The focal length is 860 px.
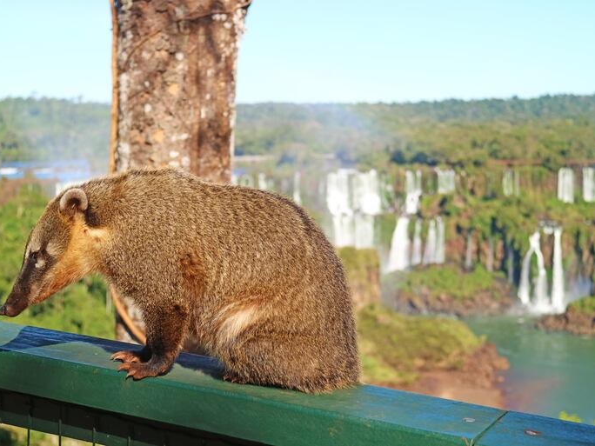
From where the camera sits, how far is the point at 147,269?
120 inches

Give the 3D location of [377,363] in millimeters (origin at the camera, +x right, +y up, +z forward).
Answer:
(5168, -9055, 55592)

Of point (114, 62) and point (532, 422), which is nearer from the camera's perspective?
point (532, 422)

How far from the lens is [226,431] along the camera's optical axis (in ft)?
7.16

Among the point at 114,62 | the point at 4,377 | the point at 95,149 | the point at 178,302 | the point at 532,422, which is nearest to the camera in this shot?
the point at 532,422

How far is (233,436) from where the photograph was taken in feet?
7.13

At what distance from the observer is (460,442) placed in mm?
1870

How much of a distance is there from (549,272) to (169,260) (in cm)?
7928

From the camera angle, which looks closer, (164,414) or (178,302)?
(164,414)

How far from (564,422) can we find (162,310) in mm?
1507

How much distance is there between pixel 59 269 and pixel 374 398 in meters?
1.49

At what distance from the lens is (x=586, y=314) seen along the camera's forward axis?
73.2 metres

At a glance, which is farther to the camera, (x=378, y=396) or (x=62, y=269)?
(x=62, y=269)

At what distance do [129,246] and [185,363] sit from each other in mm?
501

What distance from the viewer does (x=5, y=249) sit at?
46578mm

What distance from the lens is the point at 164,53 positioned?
574 cm

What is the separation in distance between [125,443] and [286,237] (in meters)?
0.96

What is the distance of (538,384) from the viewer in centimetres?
5715

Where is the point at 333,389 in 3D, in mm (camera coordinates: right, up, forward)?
(110, -510, 2640)

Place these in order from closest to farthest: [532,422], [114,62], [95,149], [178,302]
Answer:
[532,422], [178,302], [114,62], [95,149]

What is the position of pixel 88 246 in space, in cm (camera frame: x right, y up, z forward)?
(-79, -9, 326)

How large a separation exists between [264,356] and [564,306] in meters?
79.8

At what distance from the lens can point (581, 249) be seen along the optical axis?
75.0 meters
